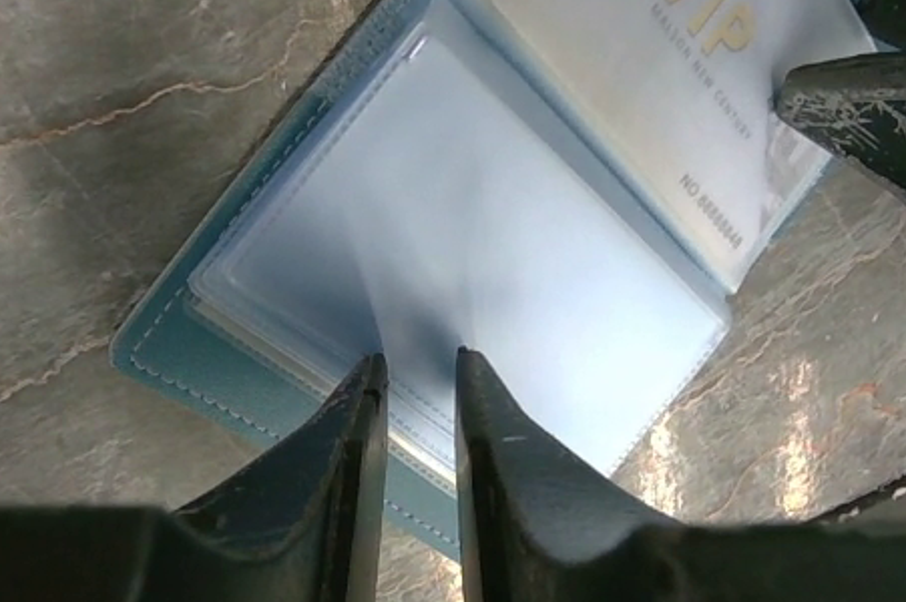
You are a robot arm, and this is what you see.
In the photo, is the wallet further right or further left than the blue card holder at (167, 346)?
right
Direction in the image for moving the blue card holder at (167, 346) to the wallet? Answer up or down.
up
